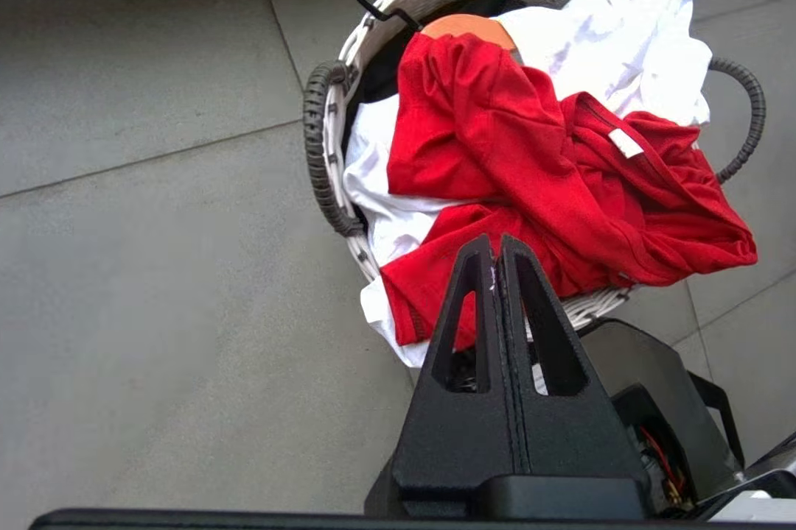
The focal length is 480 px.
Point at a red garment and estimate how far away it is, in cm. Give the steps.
Pixel: (626, 221)
Edges: (393, 193), (684, 127)
Span in pixels = sqrt((684 - 393)^2 + (193 - 127)^2) = 298 px
Actual span ≈ 25.7 cm
Depth = focal length * actual span / span in pixels = 480 * 25.7 / 298 = 41.4 cm
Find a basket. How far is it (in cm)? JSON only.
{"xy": [377, 34], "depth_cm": 39.6}
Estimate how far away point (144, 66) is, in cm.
61.2
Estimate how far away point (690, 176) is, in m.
0.42
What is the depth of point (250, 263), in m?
0.67
